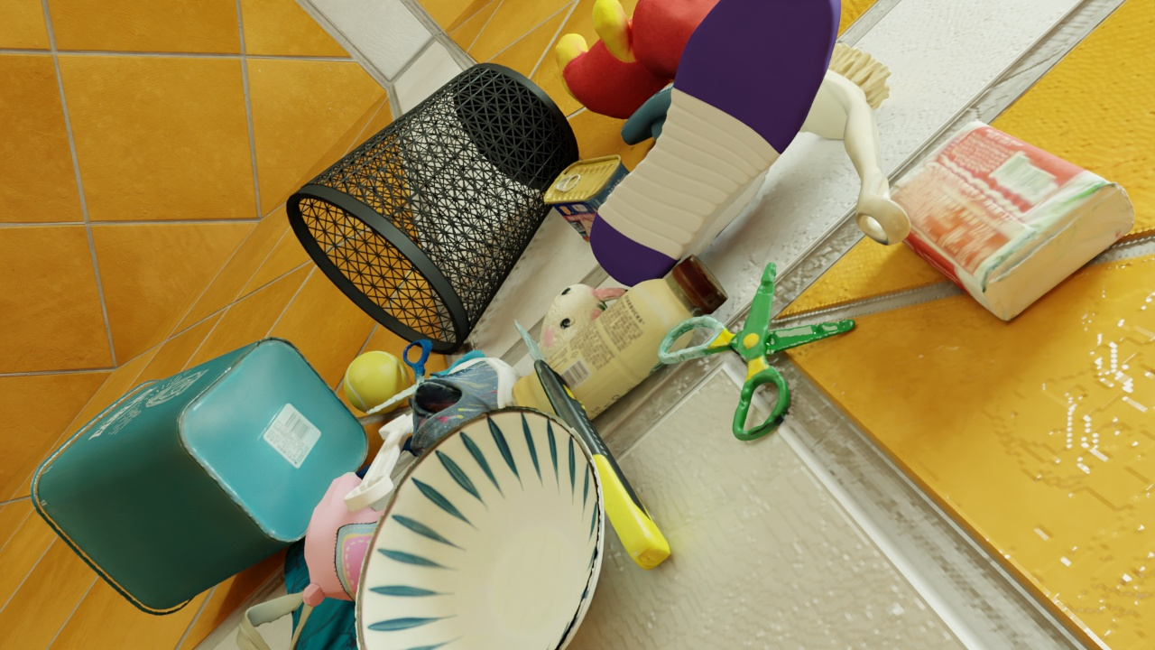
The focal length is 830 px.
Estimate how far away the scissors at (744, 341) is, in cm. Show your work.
Edges: (838, 321), (744, 441)
Physical span parallel to the image plane ≈ 9.3 cm
Apparent span = √((838 - 744)² + (441 - 321)²) = 152 px
Distance from the camera = focal length × physical span / apparent span = 830 × 9.3 / 152 = 50.8 cm
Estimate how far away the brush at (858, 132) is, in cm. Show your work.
Edges: (843, 44), (871, 238)
Physical span parallel to the image plane ≈ 12.2 cm
Apparent span = √((871 - 843)² + (238 - 44)²) = 196 px
Distance from the camera = focal length × physical span / apparent span = 830 × 12.2 / 196 = 51.7 cm
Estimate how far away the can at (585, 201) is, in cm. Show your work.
Edges: (619, 155), (575, 230)
Physical span parallel to the image plane ≈ 8.0 cm
Apparent span = √((619 - 575)² + (230 - 155)²) = 87 px
Distance from the camera = focal length × physical span / apparent span = 830 × 8.0 / 87 = 76.3 cm
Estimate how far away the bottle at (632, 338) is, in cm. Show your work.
Edges: (528, 406), (692, 256)
Physical span parallel to the image plane ≈ 15.5 cm
Apparent span = √((692 - 528)² + (406 - 256)²) = 222 px
Distance from the camera = focal length × physical span / apparent span = 830 × 15.5 / 222 = 58.0 cm
